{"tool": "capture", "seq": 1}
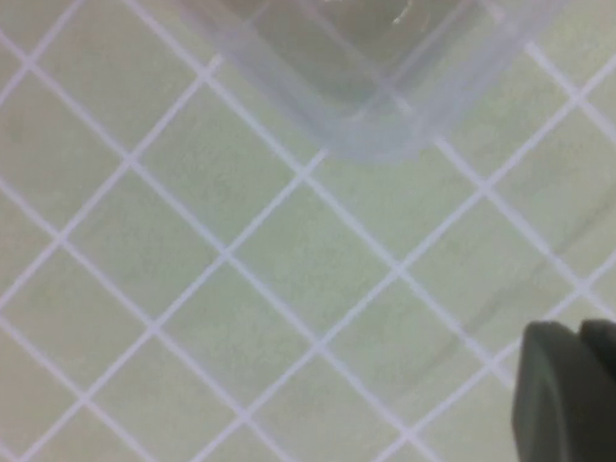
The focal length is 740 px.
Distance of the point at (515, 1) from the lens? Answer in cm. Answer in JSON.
{"estimate_cm": 25.5}
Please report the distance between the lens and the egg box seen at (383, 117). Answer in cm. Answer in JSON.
{"estimate_cm": 26.5}
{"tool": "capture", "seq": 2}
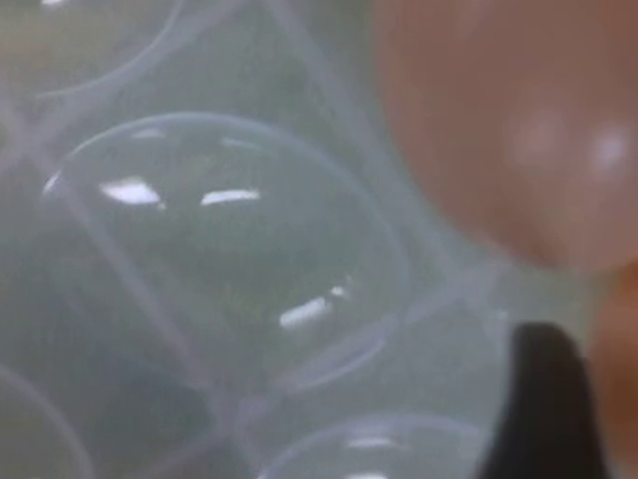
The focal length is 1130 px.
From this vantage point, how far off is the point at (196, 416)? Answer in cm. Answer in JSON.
{"estimate_cm": 17.7}
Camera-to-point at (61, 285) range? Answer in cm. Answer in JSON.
{"estimate_cm": 17.7}
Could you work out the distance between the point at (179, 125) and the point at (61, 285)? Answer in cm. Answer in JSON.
{"estimate_cm": 3.2}
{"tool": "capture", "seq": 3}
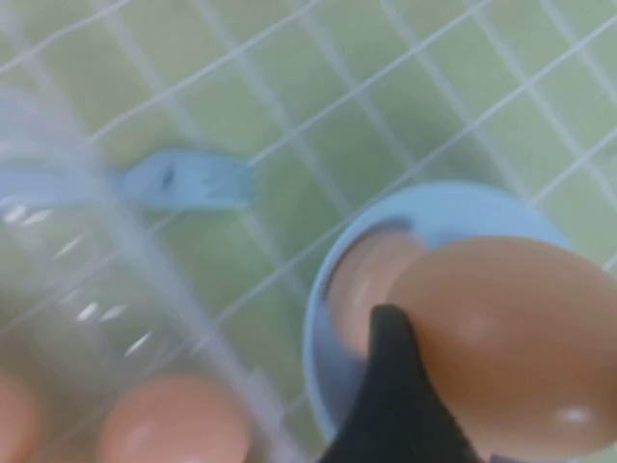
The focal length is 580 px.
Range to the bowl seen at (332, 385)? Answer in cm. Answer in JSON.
{"estimate_cm": 23.4}
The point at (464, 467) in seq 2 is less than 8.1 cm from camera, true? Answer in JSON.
{"estimate": false}
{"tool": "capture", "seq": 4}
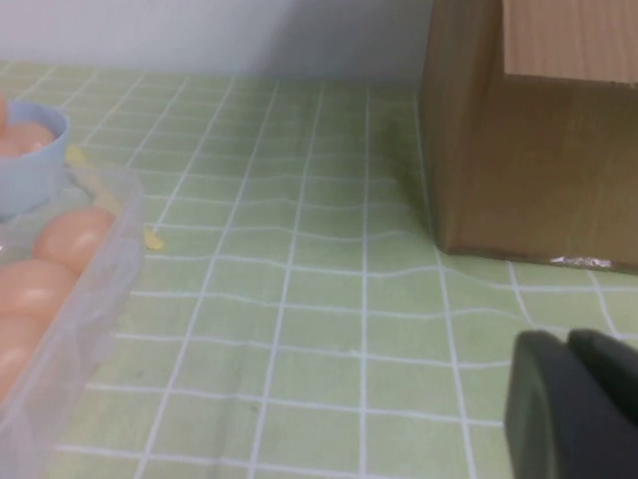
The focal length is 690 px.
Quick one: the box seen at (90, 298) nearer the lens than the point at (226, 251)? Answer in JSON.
{"estimate": true}
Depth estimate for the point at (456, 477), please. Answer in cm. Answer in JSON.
{"estimate_cm": 30.7}
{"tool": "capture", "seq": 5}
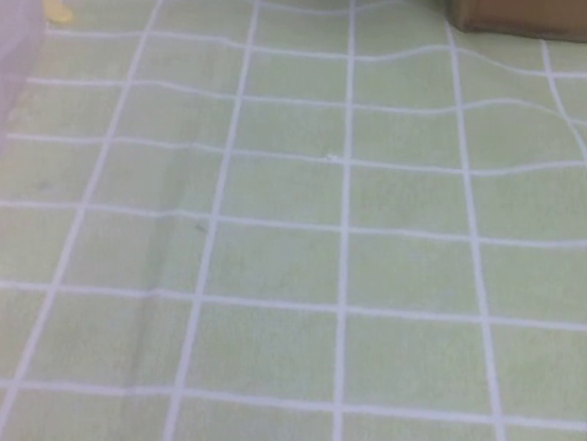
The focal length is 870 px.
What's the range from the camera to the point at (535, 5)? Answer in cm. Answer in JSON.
{"estimate_cm": 42.1}
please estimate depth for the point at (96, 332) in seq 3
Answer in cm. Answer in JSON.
{"estimate_cm": 25.1}
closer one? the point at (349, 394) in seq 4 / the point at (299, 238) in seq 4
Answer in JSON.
{"estimate": "point at (349, 394) in seq 4"}
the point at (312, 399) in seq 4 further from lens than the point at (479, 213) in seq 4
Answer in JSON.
{"estimate": false}
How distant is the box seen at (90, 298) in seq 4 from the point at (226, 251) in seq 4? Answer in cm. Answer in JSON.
{"estimate_cm": 14.9}
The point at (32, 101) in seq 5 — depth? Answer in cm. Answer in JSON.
{"estimate_cm": 38.0}
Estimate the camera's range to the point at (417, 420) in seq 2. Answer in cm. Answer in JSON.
{"estimate_cm": 16.9}
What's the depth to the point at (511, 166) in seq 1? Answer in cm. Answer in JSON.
{"estimate_cm": 26.4}
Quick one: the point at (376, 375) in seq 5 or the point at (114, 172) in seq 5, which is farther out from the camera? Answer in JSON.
{"estimate": "point at (114, 172) in seq 5"}
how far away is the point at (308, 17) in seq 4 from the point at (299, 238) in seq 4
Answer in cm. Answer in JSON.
{"estimate_cm": 35.5}
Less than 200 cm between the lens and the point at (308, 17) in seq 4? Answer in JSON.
{"estimate": true}
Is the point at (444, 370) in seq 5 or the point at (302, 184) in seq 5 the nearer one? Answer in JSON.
{"estimate": "point at (444, 370) in seq 5"}
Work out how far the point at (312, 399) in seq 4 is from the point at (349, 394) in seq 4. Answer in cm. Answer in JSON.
{"estimate_cm": 1.9}
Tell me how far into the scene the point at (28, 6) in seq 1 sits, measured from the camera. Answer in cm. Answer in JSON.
{"estimate_cm": 26.8}
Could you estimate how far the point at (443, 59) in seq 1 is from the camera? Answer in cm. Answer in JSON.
{"estimate_cm": 25.9}
